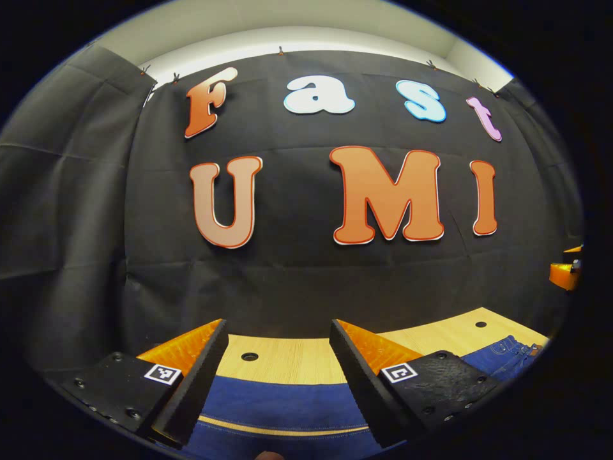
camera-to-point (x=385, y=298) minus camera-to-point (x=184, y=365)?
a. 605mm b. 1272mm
a. 605mm
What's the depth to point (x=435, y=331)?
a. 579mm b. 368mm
a. 579mm
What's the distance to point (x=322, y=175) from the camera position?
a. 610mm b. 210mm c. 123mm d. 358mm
a. 610mm
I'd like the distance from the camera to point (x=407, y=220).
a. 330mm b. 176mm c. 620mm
c. 620mm
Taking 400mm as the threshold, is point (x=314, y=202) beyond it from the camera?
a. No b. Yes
b. Yes
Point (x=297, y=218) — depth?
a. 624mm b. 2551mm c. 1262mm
a. 624mm
